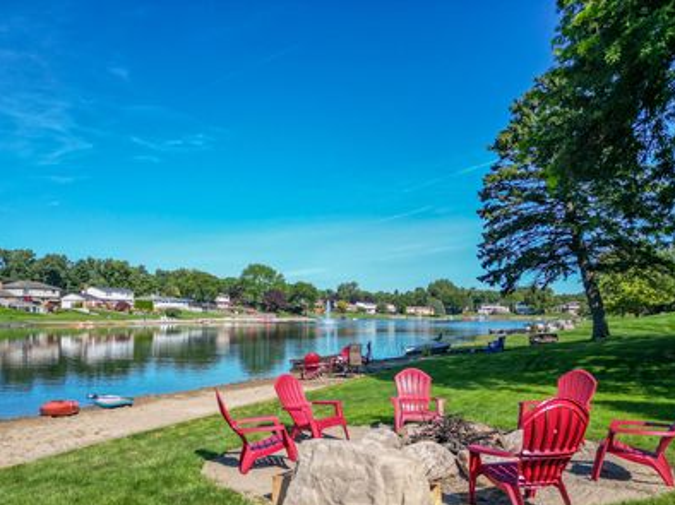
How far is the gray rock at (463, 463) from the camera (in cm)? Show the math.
Opposite edges: (462, 448), (463, 477)
Physical size ≈ 34.8 cm
Apparent size = √((463 − 462)² + (477 − 448)²) = 29 px
Focal length ≈ 540 px
Depth = focal length × physical size / apparent size = 540 × 34.8 / 29 = 648.0 cm
